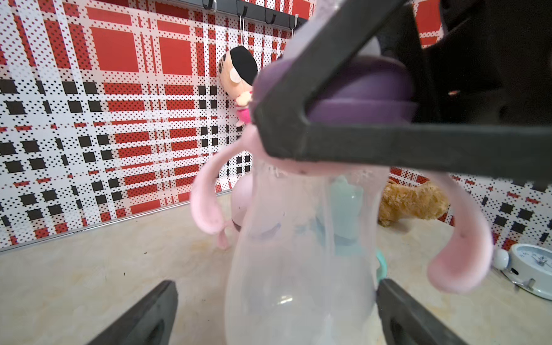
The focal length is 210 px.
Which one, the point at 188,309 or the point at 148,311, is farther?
the point at 188,309

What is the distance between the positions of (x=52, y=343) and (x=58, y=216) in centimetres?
30.9

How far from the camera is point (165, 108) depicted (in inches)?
20.28

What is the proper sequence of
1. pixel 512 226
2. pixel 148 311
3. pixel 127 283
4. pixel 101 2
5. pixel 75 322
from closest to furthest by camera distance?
pixel 148 311
pixel 75 322
pixel 127 283
pixel 101 2
pixel 512 226

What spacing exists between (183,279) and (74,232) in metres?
0.325

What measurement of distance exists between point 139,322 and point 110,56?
20.71 inches

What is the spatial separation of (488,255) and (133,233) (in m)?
0.538

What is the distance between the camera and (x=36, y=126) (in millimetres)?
395

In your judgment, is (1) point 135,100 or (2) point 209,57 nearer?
(1) point 135,100

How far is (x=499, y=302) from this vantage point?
334 millimetres

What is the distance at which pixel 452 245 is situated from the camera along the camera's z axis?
85 mm

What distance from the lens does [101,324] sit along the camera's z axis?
28.1cm

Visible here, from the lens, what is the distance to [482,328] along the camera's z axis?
0.295 m

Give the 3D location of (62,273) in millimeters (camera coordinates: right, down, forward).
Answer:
(-356, 158, 347)

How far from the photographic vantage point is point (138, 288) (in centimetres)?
33.1

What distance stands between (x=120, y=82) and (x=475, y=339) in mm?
735

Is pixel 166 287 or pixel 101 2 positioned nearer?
pixel 166 287

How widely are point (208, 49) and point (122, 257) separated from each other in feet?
1.545

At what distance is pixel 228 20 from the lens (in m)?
0.528

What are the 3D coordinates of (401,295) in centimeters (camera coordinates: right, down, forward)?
(4.8, 4.3, 8.0)

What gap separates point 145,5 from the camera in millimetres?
426

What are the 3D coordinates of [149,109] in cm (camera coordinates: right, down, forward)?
(-30.0, -14.1, 49.6)

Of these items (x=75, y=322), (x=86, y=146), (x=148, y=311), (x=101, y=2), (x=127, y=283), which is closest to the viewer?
(x=148, y=311)
